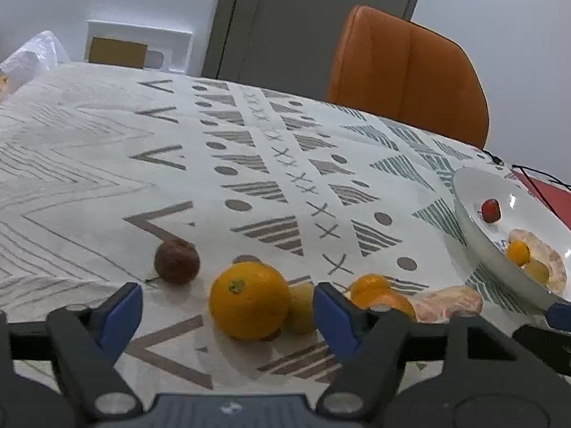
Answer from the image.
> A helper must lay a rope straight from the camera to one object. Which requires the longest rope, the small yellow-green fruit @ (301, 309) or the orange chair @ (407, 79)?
the orange chair
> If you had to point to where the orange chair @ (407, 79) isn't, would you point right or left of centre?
left
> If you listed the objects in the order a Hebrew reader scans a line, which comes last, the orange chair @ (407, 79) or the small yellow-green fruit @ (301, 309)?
the small yellow-green fruit
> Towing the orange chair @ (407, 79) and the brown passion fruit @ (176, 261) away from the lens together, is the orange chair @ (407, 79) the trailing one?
no
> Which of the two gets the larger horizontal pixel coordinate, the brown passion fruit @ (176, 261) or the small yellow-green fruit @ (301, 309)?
the small yellow-green fruit
